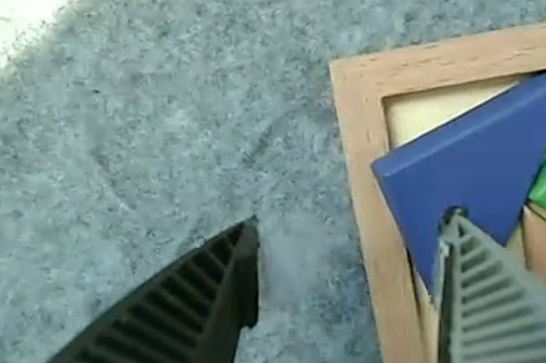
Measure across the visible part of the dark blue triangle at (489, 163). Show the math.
True span ≈ 2.5 cm
Edge pixels: (462, 113), (518, 217)
Span in pixels = √((518 - 462)² + (217 - 113)²) = 118 px
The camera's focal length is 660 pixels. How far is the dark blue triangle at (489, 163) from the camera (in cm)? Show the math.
Depth = focal length · true span / span in pixels = 660 · 2.5 / 118 = 14.0 cm
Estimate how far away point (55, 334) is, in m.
0.173
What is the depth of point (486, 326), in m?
0.094
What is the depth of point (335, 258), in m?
0.161
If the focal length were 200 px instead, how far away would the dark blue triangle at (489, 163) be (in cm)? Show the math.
Depth = focal length · true span / span in pixels = 200 · 2.5 / 118 = 4.2 cm
